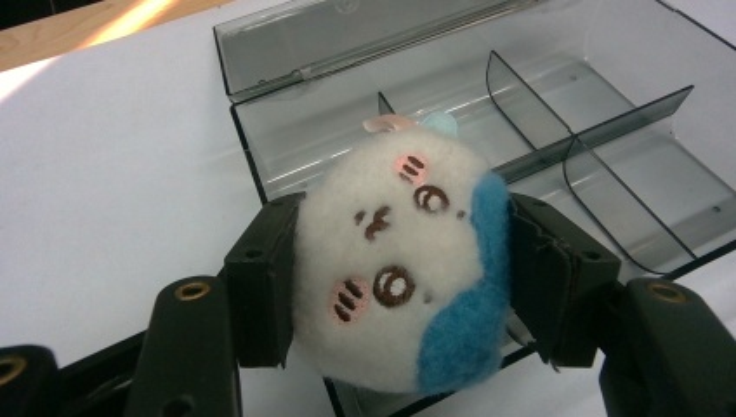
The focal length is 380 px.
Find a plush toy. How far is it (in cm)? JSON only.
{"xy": [403, 270], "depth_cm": 7.0}
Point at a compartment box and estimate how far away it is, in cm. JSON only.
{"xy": [556, 131], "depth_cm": 15.9}
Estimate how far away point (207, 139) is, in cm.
19.9
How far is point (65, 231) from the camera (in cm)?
17.6
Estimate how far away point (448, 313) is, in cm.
7.2
